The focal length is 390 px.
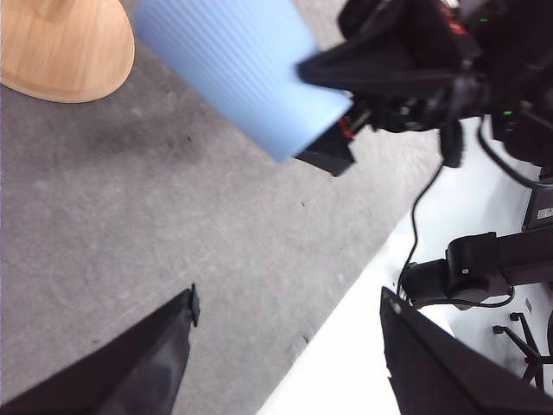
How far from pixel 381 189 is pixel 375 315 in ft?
0.680

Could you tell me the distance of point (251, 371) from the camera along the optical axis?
1.225ft

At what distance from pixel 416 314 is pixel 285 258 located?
0.341m

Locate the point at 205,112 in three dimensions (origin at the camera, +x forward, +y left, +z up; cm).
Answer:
(43.0, 9.0, 10.3)

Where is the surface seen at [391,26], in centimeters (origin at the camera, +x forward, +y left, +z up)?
(22.1, -5.8, 10.1)

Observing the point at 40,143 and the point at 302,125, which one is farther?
the point at 40,143

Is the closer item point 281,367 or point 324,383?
point 281,367

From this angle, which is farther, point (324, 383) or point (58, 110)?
point (324, 383)

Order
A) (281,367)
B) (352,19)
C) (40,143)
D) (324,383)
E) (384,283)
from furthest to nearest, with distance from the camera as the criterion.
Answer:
(384,283) > (324,383) > (281,367) > (40,143) > (352,19)

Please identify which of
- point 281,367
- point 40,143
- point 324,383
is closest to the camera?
point 40,143

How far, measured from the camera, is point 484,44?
0.239 meters

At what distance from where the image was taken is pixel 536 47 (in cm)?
21.9

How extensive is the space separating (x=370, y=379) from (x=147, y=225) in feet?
1.077

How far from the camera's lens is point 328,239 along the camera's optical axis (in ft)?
1.675

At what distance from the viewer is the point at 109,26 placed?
36.5 centimetres

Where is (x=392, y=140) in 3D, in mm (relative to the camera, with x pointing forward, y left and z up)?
(717, -191, 121)

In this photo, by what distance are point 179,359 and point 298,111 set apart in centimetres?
15.1

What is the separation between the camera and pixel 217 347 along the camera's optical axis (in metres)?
0.356

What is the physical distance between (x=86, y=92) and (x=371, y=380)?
0.439 m

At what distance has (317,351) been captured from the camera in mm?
439

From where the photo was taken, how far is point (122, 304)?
1.023ft

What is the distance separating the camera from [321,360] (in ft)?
1.440

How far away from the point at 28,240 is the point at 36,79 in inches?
5.00
